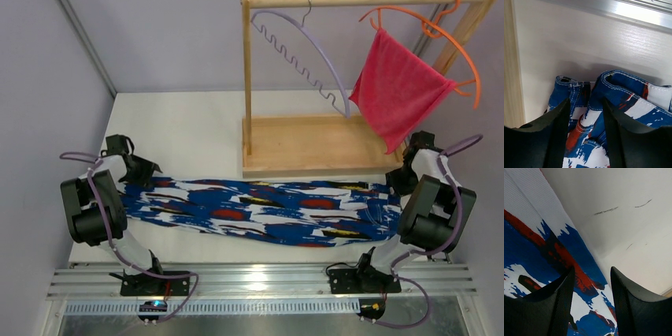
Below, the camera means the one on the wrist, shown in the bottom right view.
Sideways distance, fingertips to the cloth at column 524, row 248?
Left: 2.1 in.
